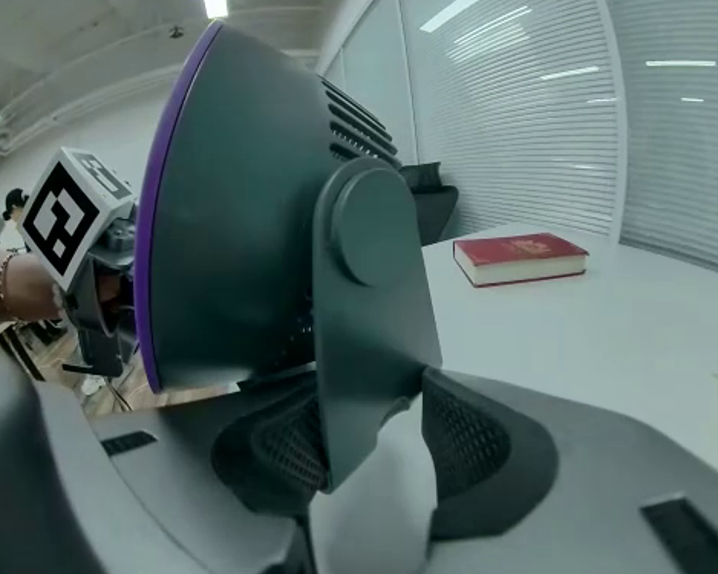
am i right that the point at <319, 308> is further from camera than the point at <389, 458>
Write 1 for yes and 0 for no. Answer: 0
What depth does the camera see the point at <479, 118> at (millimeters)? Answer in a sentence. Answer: From the lens, the point at <479, 118> is about 785 mm away.
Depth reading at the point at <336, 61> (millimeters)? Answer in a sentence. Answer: The point at <336, 61> is at a depth of 1890 mm.
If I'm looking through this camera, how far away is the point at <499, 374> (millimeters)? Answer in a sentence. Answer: In this image, the depth of the point at <499, 374> is roughly 245 mm.
